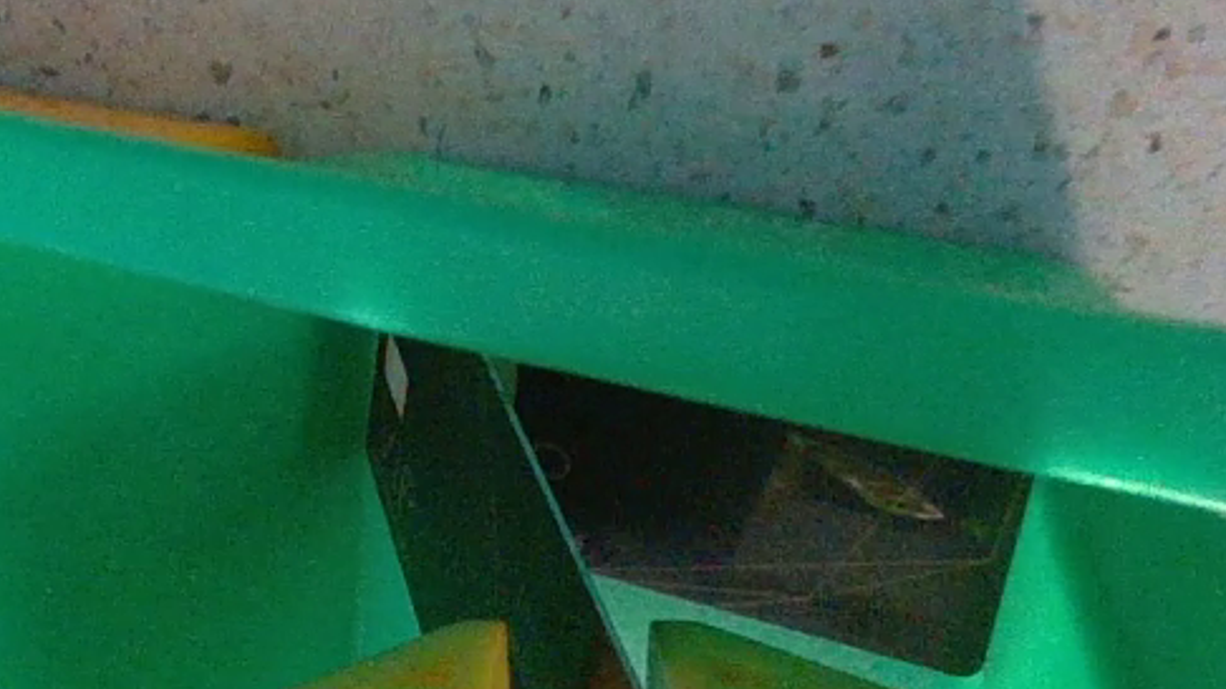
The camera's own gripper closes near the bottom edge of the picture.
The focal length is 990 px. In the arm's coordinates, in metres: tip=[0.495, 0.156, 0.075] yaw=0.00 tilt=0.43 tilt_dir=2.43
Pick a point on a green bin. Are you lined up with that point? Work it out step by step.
Green bin: at (513, 246)
Spot straight below the gripper: (595, 642)
Error right in the picture ~ 0.002 m
Error up in the picture ~ 0.043 m
Picture right, in the arm's axes = (cos(yaw), sin(yaw)) = (cos(0.00), sin(0.00)) = (1.000, 0.000)
Picture up, in the arm's axes = (-sin(yaw), cos(yaw)) = (0.000, 1.000)
Move = error right * picture right + error up * picture up = 0.002 * (1.000, 0.000) + 0.043 * (0.000, 1.000) = (0.002, 0.043) m
New position = tip + move = (0.495, 0.156) + (0.002, 0.043) = (0.497, 0.199) m
Distance to move = sqrt(0.002**2 + 0.043**2) = 0.043 m
Lined up (within 0.02 m)? 0.043 >= 0.02, so no
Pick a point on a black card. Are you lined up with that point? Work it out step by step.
Black card: at (472, 523)
Spot straight below the gripper: (595, 642)
Error right in the picture ~ -0.022 m
Error up in the picture ~ 0.002 m
Picture right, in the arm's axes = (cos(yaw), sin(yaw)) = (cos(0.00), sin(0.00)) = (1.000, 0.000)
Picture up, in the arm's axes = (-sin(yaw), cos(yaw)) = (0.000, 1.000)
Move = error right * picture right + error up * picture up = -0.022 * (1.000, 0.000) + 0.002 * (0.000, 1.000) = (-0.022, 0.002) m
New position = tip + move = (0.495, 0.156) + (-0.022, 0.002) = (0.473, 0.158) m
Distance to move = sqrt((-0.022)**2 + 0.002**2) = 0.022 m
Lined up (within 0.02 m)? 0.022 >= 0.02, so no
